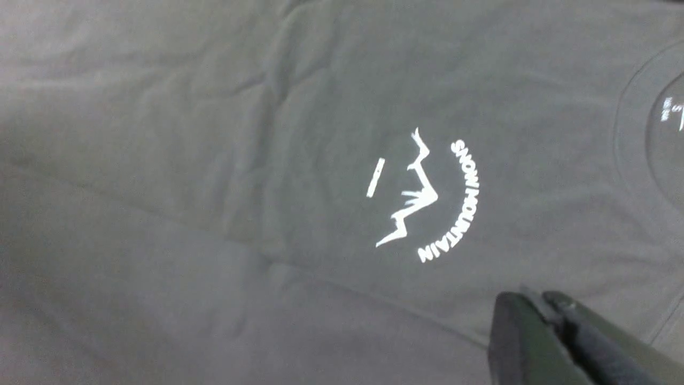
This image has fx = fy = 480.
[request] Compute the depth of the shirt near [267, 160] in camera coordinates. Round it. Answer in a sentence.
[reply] Looking through the camera, the shirt near [267, 160] is about 34 cm away.
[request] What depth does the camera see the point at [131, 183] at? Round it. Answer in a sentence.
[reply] The picture puts the point at [131, 183] at a depth of 34 cm.
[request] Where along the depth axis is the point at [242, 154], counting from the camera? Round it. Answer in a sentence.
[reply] The depth of the point at [242, 154] is 34 cm.
